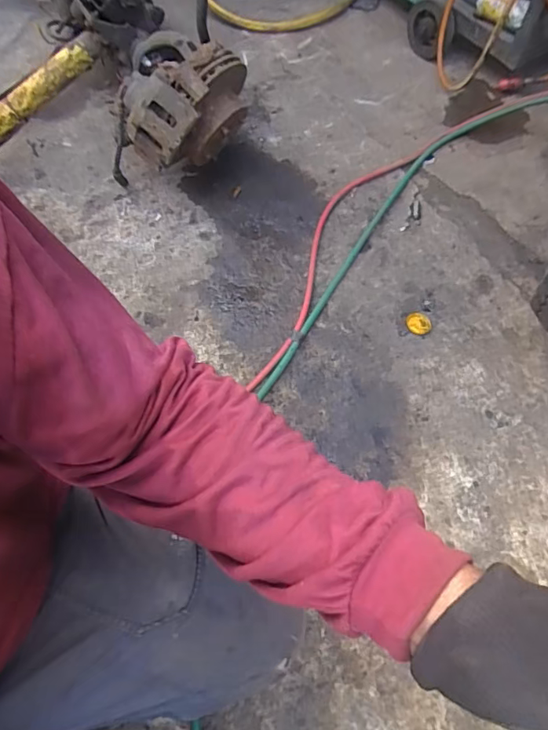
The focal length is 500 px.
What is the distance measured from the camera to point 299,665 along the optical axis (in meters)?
0.768

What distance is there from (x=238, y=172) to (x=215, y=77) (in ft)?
0.907

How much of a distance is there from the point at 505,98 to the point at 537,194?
35.2 centimetres

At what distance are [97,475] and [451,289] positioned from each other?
3.110 feet

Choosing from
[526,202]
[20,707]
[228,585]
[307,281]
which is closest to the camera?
[20,707]

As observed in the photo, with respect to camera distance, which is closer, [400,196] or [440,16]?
[400,196]

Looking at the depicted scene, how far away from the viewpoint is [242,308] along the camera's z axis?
105.4 cm

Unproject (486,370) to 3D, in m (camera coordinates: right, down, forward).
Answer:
(0.435, 0.010, 1.015)

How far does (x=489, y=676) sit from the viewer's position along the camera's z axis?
0.218m

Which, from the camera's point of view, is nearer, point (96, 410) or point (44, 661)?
point (96, 410)

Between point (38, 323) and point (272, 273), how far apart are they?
0.872 metres

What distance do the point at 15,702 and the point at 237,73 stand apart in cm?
107.2

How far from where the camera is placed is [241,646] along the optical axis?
0.499 m

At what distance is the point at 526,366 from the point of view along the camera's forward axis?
102.0 centimetres

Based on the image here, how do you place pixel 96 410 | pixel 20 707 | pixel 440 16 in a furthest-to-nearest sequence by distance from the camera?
pixel 440 16, pixel 20 707, pixel 96 410

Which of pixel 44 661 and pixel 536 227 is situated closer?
pixel 44 661

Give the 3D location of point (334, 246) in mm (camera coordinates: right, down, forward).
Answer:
(138, -273, 1140)

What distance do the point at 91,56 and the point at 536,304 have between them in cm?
101.8

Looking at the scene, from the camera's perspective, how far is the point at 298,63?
1411mm

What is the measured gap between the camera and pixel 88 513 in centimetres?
48.9

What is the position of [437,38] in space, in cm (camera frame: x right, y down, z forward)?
(47.3, -94.2, 143.2)

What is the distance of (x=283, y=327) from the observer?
1029 mm

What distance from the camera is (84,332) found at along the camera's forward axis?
28.2 centimetres
